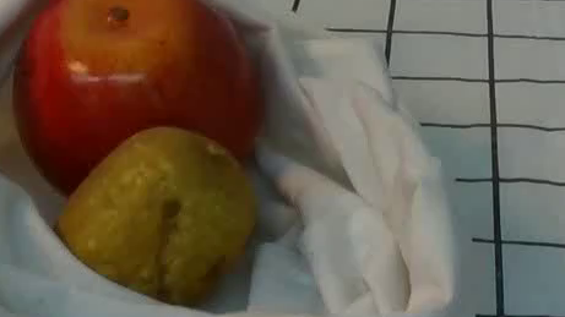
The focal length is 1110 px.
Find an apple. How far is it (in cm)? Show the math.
Pixel: (137, 61)
Edge pixels: (13, 99), (247, 52)
Size in the image = √((247 − 13)² + (99 − 52)²) = 239 px
Physical size ≈ 8.0 cm
Depth = focal length × physical size ÷ size in the image = 1110 × 8.0 ÷ 239 = 37.2 cm
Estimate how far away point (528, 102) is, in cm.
52.9
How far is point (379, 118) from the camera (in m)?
0.375
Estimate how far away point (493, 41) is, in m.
0.579
